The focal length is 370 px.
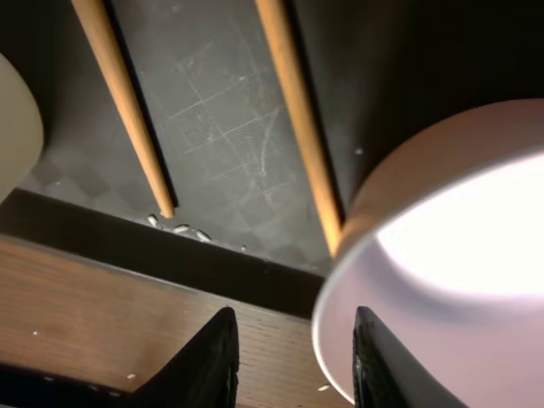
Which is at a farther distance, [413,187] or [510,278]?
[510,278]

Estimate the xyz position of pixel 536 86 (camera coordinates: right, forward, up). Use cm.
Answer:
(7.3, 9.9, 3.3)

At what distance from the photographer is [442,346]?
0.450 ft

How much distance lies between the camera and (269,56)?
0.105 metres

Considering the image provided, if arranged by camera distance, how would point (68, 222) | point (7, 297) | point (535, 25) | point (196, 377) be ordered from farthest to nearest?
point (7, 297) > point (68, 222) > point (535, 25) > point (196, 377)

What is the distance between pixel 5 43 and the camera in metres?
0.113

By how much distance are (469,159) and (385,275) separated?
74mm

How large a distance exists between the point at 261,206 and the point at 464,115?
2.81 inches

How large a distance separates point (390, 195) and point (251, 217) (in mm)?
66

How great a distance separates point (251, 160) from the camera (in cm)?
12.5

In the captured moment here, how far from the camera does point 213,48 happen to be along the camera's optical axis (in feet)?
0.347

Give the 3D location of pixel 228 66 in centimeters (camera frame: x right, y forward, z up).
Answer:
(-1.2, 10.8, 4.0)

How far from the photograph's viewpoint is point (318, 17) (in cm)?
9.8

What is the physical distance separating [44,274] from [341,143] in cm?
15.0

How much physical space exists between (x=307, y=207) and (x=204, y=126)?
4.5cm

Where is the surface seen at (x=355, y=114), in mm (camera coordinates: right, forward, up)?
(25, 111, 27)

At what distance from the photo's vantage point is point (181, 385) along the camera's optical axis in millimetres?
64

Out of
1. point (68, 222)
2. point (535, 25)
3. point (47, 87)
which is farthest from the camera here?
point (68, 222)

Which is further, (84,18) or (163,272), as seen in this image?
(163,272)

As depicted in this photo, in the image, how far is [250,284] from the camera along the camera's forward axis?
152mm

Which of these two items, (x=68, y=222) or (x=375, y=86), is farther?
(x=68, y=222)

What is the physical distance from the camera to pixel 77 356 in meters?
0.219

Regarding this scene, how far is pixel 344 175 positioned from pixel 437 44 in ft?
0.154
